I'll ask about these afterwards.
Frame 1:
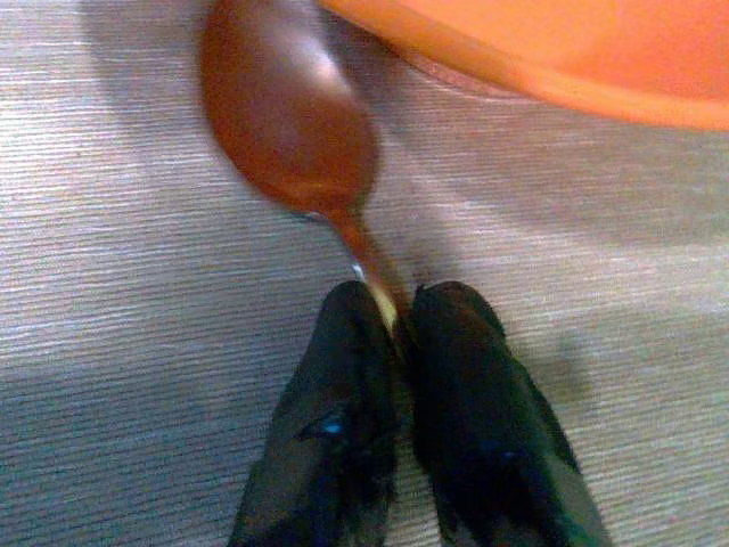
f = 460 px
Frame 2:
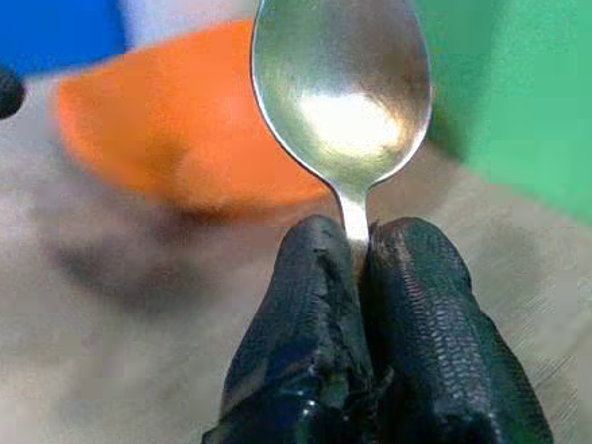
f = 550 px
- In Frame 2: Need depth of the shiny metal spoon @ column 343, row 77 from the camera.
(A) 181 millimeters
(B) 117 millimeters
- (B) 117 millimeters
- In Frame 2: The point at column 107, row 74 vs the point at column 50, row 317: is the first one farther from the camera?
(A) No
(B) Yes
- (B) Yes
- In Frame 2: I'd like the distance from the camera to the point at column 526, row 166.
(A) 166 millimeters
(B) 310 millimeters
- (B) 310 millimeters
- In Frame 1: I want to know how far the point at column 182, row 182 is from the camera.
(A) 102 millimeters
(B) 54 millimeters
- (A) 102 millimeters
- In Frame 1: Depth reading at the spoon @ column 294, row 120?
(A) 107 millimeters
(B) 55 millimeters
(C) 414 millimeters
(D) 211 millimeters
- (A) 107 millimeters
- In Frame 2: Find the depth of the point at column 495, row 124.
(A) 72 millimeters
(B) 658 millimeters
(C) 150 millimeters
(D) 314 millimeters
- (D) 314 millimeters
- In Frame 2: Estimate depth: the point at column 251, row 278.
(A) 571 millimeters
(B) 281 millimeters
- (B) 281 millimeters
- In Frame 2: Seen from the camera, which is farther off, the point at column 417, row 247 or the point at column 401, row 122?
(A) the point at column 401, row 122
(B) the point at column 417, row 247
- (A) the point at column 401, row 122
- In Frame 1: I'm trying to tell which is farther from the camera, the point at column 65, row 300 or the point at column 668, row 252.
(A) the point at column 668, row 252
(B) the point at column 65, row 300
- (A) the point at column 668, row 252
